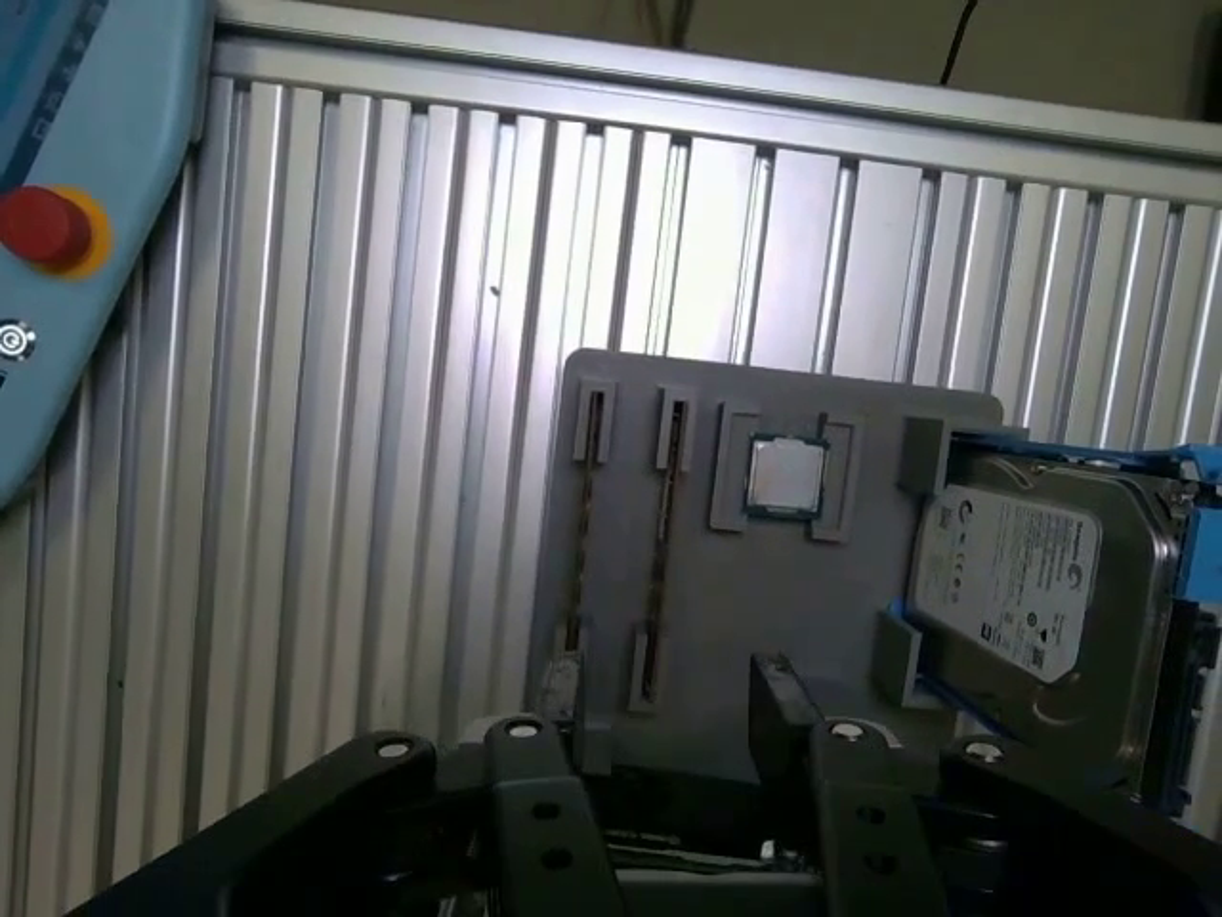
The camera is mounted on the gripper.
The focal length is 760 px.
<question>narrower than 2 inches, the processor at (x=787, y=476)? (Y/N)</question>
<answer>Y</answer>
<question>The processor at (x=787, y=476) — depth? Answer in a sentence.</question>
<answer>The estimated depth of the processor at (x=787, y=476) from the camera is 13.4 inches.</answer>
<question>How much is the distance from the processor at (x=787, y=476) to the ram at (x=659, y=551)? Answer in a sentence.</question>
<answer>distance from the processor at (x=787, y=476) to the ram at (x=659, y=551) is roughly 2.6 inches</answer>
